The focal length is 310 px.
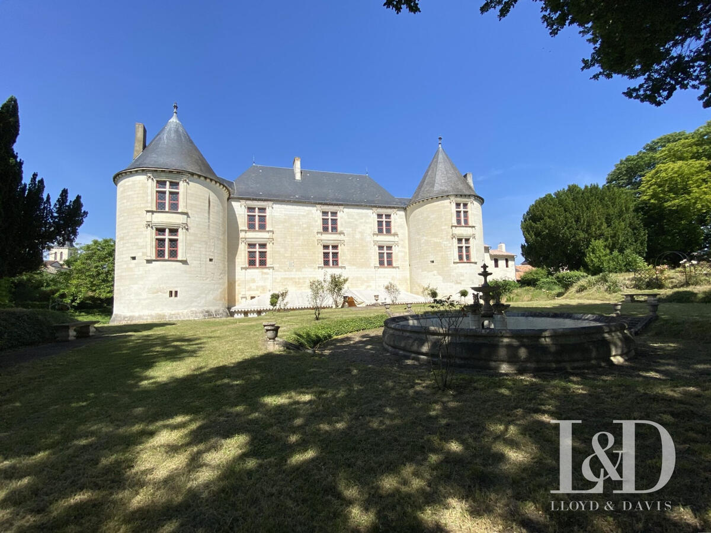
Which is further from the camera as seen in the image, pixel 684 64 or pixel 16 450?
pixel 684 64

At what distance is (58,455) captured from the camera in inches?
107

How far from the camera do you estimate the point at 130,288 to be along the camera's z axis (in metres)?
17.7

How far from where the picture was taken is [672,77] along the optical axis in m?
6.44

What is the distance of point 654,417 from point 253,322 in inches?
510

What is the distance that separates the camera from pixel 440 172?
26219mm

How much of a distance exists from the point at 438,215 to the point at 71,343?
74.4 feet

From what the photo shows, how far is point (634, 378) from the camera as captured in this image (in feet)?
15.2

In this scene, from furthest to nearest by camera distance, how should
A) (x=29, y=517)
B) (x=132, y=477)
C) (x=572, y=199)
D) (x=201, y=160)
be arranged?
(x=572, y=199) > (x=201, y=160) > (x=132, y=477) > (x=29, y=517)

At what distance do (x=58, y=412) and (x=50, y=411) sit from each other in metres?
0.15

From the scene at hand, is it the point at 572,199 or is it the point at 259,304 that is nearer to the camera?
the point at 259,304

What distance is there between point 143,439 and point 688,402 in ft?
19.1

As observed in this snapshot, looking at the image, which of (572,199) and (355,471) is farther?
(572,199)

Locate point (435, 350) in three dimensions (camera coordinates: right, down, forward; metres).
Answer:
(1.54, 1.63, 5.95)

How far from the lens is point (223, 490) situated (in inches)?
87.7

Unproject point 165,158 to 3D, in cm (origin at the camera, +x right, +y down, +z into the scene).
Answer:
(-1182, -671, 1914)

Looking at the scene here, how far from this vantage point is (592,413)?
128 inches

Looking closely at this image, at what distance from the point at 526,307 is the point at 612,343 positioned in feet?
37.9

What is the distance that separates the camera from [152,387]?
4.68 m

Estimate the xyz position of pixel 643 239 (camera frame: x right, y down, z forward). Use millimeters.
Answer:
(23438, -2197, 25141)

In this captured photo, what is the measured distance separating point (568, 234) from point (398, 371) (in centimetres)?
2752

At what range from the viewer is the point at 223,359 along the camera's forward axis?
6.35 metres

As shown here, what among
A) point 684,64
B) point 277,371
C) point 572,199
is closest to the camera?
point 277,371
